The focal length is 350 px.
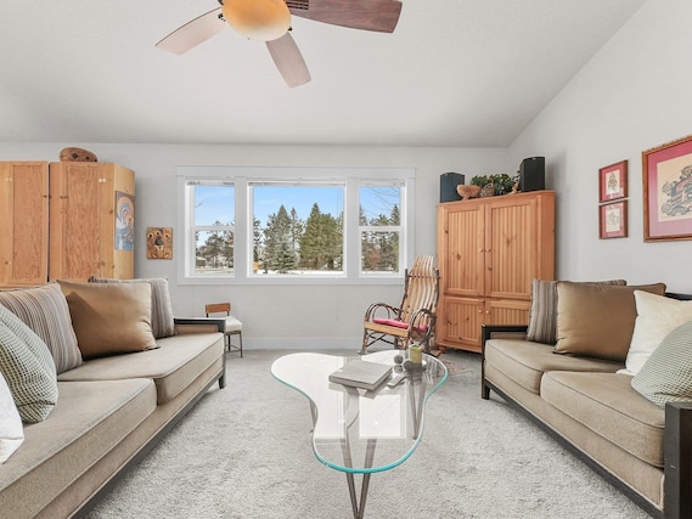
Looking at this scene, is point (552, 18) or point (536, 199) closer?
point (552, 18)

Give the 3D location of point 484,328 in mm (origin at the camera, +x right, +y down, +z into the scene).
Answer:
(1100, 553, 2828)

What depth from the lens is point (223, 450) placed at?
1974mm

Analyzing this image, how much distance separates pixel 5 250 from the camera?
11.7 feet

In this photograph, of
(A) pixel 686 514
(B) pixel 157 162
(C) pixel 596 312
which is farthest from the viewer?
(B) pixel 157 162

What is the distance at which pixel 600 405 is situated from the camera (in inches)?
63.9

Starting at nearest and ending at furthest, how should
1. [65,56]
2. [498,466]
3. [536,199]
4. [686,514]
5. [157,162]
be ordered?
[686,514], [498,466], [65,56], [536,199], [157,162]

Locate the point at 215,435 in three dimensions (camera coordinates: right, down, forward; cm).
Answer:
(-81, 110, 214)

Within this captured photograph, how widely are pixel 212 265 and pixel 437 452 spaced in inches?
134

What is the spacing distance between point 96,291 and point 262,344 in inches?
89.0

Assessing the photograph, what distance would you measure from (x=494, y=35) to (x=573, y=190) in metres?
1.61

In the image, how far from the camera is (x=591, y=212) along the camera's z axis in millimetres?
3167

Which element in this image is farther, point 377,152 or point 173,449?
point 377,152

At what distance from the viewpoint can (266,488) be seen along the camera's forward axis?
5.43 feet

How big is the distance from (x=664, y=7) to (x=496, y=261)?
2.24 metres

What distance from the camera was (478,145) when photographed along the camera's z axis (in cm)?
441

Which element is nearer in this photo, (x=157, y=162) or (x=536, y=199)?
(x=536, y=199)

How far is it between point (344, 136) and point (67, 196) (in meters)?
3.10

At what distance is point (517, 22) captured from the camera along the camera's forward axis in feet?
8.69

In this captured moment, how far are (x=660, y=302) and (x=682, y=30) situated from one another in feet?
5.67

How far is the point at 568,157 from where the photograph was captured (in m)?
3.46

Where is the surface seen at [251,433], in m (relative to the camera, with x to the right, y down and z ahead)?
(-0.60, 1.10, 2.18)

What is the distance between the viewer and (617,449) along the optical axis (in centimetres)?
157
